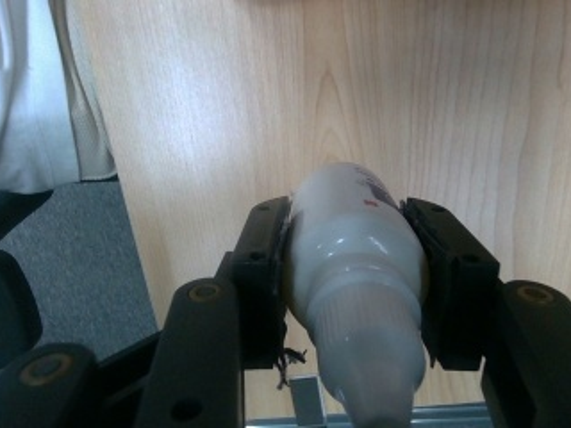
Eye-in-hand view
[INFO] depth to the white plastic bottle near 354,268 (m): 0.074
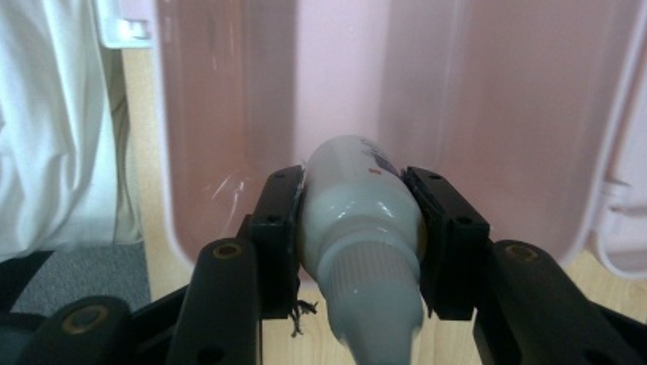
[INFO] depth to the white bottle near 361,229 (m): 0.074
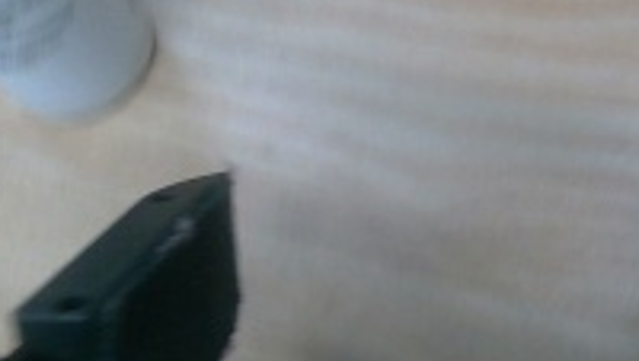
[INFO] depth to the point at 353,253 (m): 0.123
